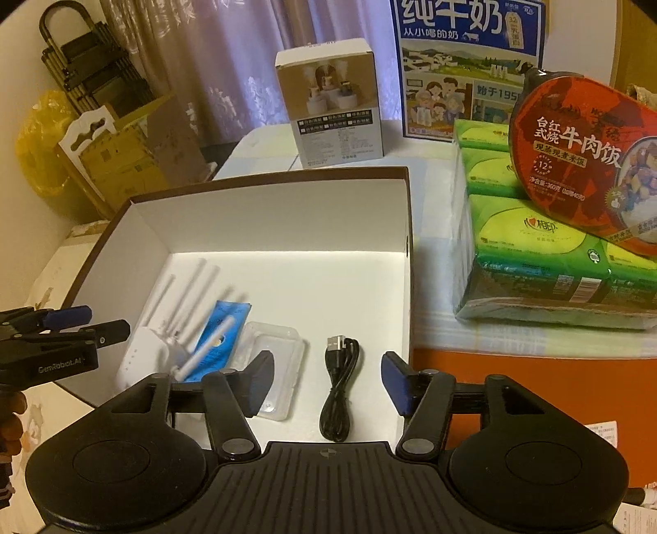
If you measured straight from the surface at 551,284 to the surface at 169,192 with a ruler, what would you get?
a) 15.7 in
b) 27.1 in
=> a) 15.7 in
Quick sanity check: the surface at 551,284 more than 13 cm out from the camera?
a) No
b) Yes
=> b) Yes
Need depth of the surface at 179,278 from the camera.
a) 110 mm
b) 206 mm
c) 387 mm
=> c) 387 mm
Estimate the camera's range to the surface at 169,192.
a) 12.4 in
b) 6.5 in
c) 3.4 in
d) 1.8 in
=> a) 12.4 in
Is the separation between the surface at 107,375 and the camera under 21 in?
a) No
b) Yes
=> b) Yes
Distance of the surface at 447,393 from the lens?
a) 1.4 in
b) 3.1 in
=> b) 3.1 in
